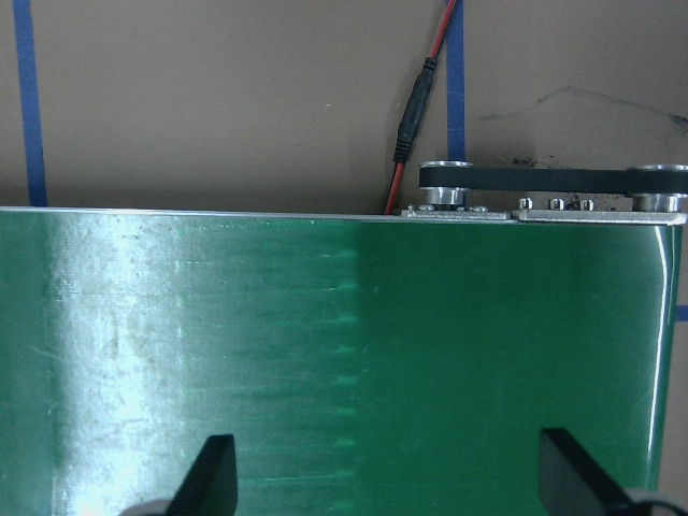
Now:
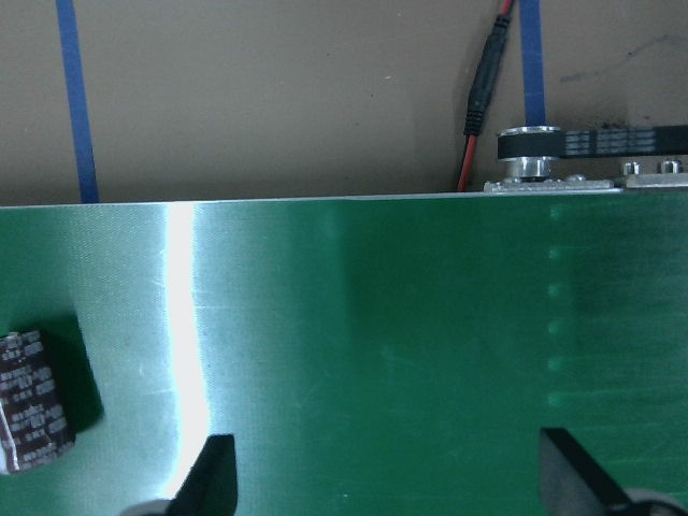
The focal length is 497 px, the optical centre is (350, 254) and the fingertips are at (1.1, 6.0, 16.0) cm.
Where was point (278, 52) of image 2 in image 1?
[227, 74]
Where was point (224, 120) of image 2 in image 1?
[172, 133]
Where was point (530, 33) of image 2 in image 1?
[455, 76]
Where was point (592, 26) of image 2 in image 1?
[508, 73]
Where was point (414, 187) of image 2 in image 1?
[347, 206]
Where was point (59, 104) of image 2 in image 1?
[12, 107]
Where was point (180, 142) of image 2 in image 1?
[129, 151]
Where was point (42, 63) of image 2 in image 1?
out of view
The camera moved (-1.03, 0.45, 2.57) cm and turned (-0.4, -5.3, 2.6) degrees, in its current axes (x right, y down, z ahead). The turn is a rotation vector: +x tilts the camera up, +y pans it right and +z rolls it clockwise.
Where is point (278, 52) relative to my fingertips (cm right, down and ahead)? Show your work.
In image 1: (227, 74)
Lens distortion: small
Without the rotation = (227, 74) rotated by (0.4, 5.3, -2.6) degrees = (267, 78)
Disparity in y = 78 − 52 = 26 px
Pixels from centre = 78 − 254 = -176 px
Depth = (focal length × move down − pixels from centre × move ahead) ÷ disparity = (497 × 0.45 − (-176) × 2.57) ÷ 26 = (223.65 − (-452.32)) ÷ 26 = 675.97 ÷ 26 = 26.0 cm
Right of the camera = (x − centre x) × depth ÷ focal length = (278 − 350) × 26.0 ÷ 497 = -3.8 cm
Down from the camera = (y − centre y) × depth ÷ focal length = (52 − 254) × 26.0 ÷ 497 = -10.6 cm
Offset = (right, down, depth) − fingertips = (-3.8, -10.6, 26.0) − (1.1, 6.0, 16.0) = (-4.9, -16.6, 10.0) cm
Between the fingers? no
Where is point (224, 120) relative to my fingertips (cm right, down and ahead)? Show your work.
In image 1: (172, 133)
Lens distortion: small
Without the rotation = (172, 133) rotated by (0.4, 5.3, -2.6) degrees = (217, 140)
Disparity in y = 140 − 120 = 20 px
Pixels from centre = 140 − 254 = -114 px
Depth = (focal length × move down − pixels from centre × move ahead) ÷ disparity = (497 × 0.45 − (-114) × 2.57) ÷ 20 = (223.65 − (-292.98)) ÷ 20 = 516.63 ÷ 20 = 25.8 cm
Right of the camera = (x − centre x) × depth ÷ focal length = (224 − 350) × 25.8 ÷ 497 = -6.5 cm
Down from the camera = (y − centre y) × depth ÷ focal length = (120 − 254) × 25.8 ÷ 497 = -7.0 cm
Offset = (right, down, depth) − fingertips = (-6.5, -7.0, 25.8) − (1.1, 6.0, 16.0) = (-7.6, -13.0, 9.8) cm
Between the fingers? no
